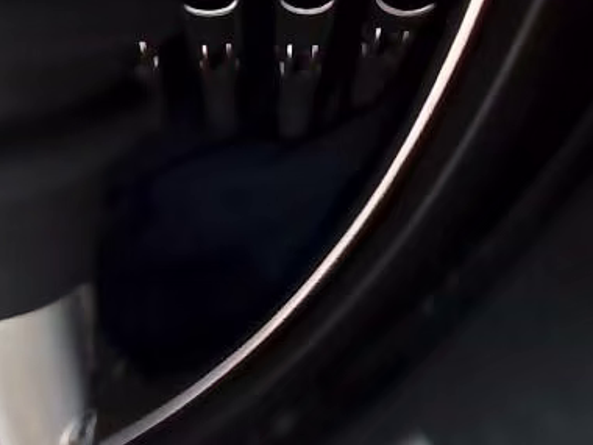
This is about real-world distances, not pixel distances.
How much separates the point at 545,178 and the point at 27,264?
12.0cm

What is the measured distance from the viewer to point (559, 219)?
136 millimetres

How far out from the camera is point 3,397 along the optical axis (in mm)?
72

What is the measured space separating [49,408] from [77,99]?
53 millimetres

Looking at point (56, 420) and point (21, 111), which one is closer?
point (21, 111)

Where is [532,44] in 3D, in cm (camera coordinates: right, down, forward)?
(4.8, -3.7, 11.1)

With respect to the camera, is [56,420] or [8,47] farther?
[56,420]

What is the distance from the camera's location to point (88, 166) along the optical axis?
0.061 meters

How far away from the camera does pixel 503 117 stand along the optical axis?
118 mm

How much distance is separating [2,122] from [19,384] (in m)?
0.044

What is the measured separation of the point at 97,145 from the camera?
0.198 ft

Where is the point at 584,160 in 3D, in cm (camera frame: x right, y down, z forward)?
(6.9, -1.5, 13.1)

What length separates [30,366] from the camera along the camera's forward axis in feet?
0.237

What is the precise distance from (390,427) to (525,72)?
96mm

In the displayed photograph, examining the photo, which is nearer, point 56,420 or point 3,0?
point 3,0

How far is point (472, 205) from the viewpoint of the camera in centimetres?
12.9

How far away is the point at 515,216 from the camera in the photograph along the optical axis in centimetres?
13.5

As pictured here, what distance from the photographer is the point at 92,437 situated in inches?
3.52

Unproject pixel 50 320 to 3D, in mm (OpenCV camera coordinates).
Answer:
(-38, 15, 71)
